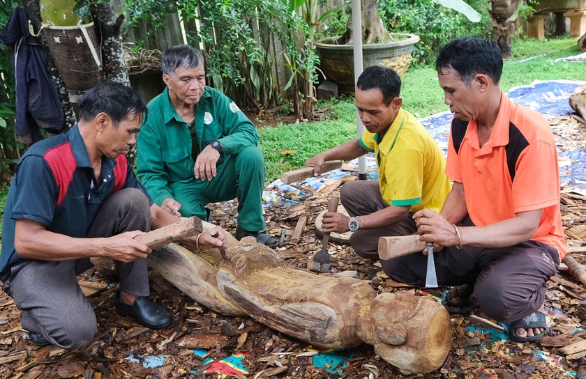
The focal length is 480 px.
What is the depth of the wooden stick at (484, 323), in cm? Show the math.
Opposite edges: (468, 316), (505, 330)
True size: about 21.2 cm
Size in the image = sqrt((505 - 468)^2 + (330 - 316)^2) = 40 px
Distance from the camera = focal length * true size / size in the image = 480 * 21.2 / 40 = 254.4 cm
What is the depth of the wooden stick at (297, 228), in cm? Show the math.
Opposite edges: (304, 216), (293, 243)
True size: about 24.9 cm
Size in the image = sqrt((304 - 293)^2 + (243 - 216)^2) = 29 px
Distance from the camera = focal length * true size / size in the image = 480 * 24.9 / 29 = 412.1 cm
